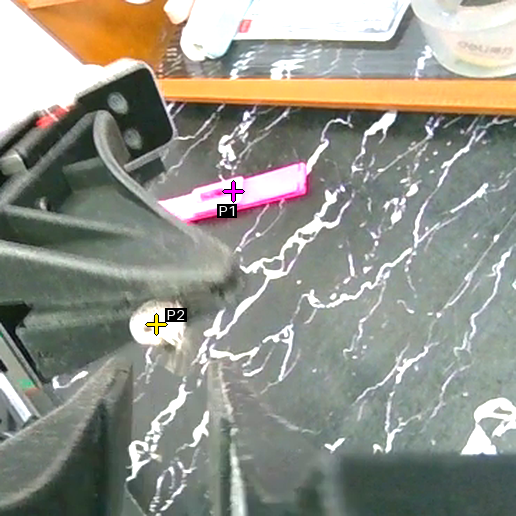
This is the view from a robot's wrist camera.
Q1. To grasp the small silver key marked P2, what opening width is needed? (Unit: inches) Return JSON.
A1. {"answer_in": 0.7}

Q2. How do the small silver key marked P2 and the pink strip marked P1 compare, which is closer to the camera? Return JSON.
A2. {"answer": "small silver key"}

